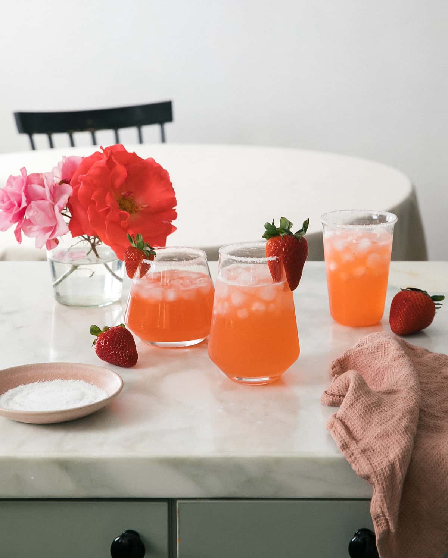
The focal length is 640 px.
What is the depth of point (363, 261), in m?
0.910
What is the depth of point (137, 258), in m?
0.824
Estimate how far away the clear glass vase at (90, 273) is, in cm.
99.1
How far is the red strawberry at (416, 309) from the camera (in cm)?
88.2
